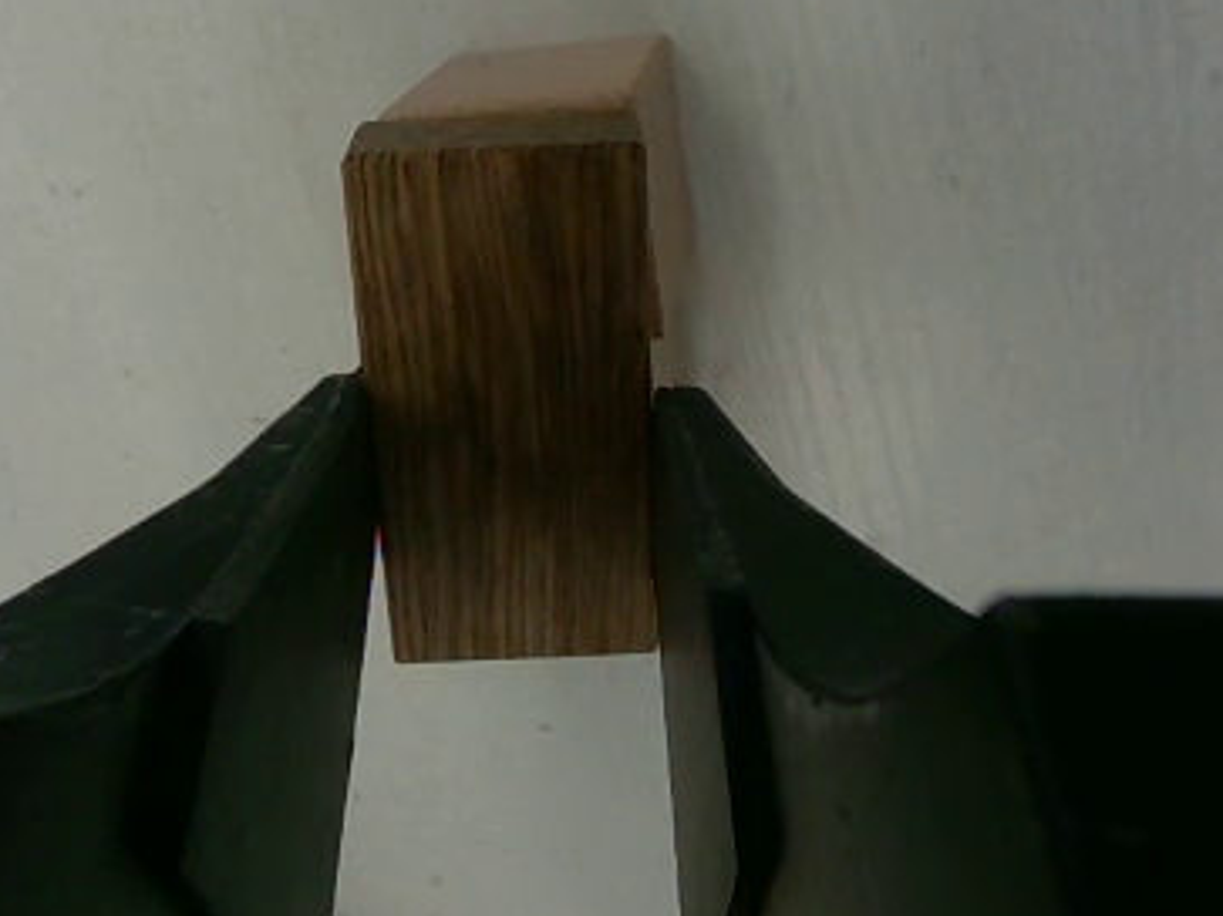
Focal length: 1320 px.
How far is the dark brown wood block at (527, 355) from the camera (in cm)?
13.4
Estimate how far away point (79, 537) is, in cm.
21.5
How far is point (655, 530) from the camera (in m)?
0.138
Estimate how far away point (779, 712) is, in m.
0.063
